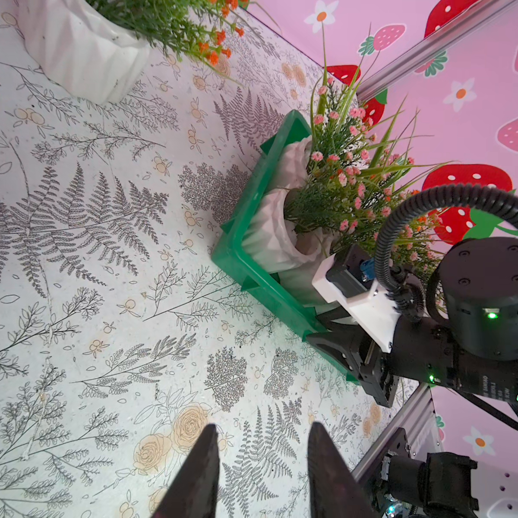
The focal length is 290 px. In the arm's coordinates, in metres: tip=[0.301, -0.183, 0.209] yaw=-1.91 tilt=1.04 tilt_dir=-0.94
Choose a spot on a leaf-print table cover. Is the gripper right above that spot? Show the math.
Leaf-print table cover: at (63, 337)
Going straight down, the gripper lands at: (97, 395)
Error right in the image ≈ -0.031 m
Error up in the image ≈ 0.040 m
Image right, in the arm's axes = (cos(yaw), sin(yaw)) = (cos(-1.91), sin(-1.91)) = (-0.333, -0.943)
Image up, in the arm's axes = (-sin(yaw), cos(yaw)) = (0.943, -0.333)
Move = error right × image right + error up × image up = -0.031 × (-0.333, -0.943) + 0.040 × (0.943, -0.333) = (0.048, 0.016) m
Target = tip + move = (0.301, -0.183) + (0.048, 0.016) = (0.349, -0.167) m
Length of the move = √(0.048² + 0.016²) = 0.051 m
Lined up (within 0.02 m)? 0.051 ≥ 0.02, so no
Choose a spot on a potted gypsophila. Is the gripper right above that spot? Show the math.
Potted gypsophila: at (92, 40)
Going straight down, the gripper lands at: (97, 395)
Error right in the image ≈ -0.062 m
Error up in the image ≈ 0.233 m
Image right, in the arm's axes = (cos(yaw), sin(yaw)) = (cos(-1.91), sin(-1.91)) = (-0.333, -0.943)
Image up, in the arm's axes = (-sin(yaw), cos(yaw)) = (0.943, -0.333)
Move = error right × image right + error up × image up = -0.062 × (-0.333, -0.943) + 0.233 × (0.943, -0.333) = (0.240, -0.019) m
Target = tip + move = (0.301, -0.183) + (0.240, -0.019) = (0.541, -0.202) m
Length of the move = √(0.240² + (-0.019)²) = 0.241 m
Lined up (within 0.02 m)? 0.241 ≥ 0.02, so no
